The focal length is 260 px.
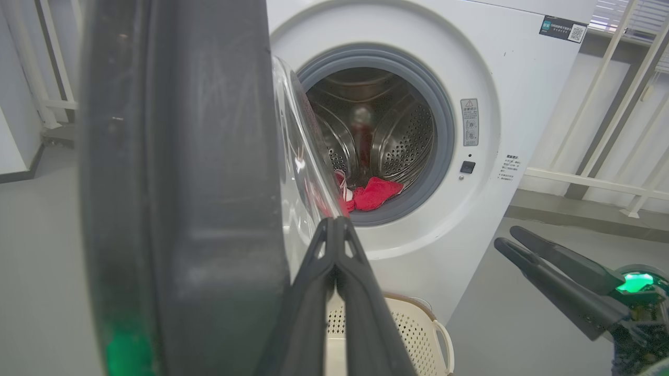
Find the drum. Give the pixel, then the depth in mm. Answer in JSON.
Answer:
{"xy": [397, 136], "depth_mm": 826}

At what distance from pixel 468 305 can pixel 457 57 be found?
2.393ft

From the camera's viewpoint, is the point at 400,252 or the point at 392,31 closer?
the point at 392,31

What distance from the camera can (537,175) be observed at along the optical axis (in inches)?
52.71

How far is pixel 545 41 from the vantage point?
369mm

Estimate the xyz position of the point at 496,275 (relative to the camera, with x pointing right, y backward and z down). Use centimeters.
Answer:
(61.2, -92.6, 32.9)

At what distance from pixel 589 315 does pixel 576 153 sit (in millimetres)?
1775

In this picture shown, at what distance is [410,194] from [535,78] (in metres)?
0.276

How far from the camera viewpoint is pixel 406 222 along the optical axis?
1.793 ft

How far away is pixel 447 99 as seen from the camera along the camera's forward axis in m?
0.439

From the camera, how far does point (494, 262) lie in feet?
3.260

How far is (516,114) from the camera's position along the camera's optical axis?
415mm

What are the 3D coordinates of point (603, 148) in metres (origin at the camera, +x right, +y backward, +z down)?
(1.506, -1.357, -0.222)

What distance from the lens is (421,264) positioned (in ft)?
1.858

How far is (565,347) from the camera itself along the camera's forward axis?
669mm

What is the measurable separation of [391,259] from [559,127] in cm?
144.8

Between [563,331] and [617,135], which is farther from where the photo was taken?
[617,135]

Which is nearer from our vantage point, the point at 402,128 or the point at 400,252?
the point at 400,252
